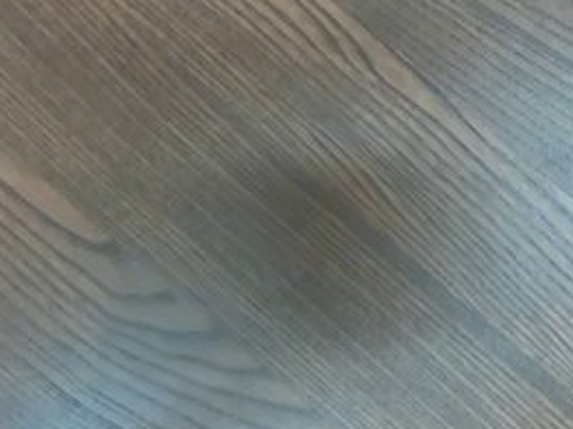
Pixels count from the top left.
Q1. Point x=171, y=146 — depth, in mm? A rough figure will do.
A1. Around 366 mm.

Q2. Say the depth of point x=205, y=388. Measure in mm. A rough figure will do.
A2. Point x=205, y=388 sits about 370 mm away.

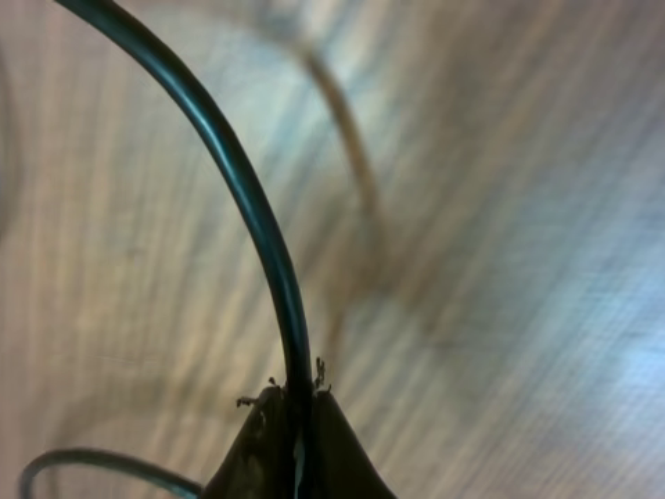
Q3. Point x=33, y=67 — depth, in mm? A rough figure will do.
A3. Around 123 mm.

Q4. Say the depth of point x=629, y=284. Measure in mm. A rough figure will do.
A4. Point x=629, y=284 sits about 118 mm away.

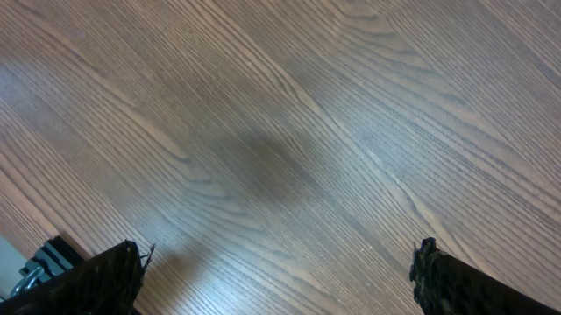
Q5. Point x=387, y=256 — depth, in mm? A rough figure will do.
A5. Around 358 mm.

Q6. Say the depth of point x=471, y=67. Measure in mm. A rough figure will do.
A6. Point x=471, y=67 sits about 337 mm away.

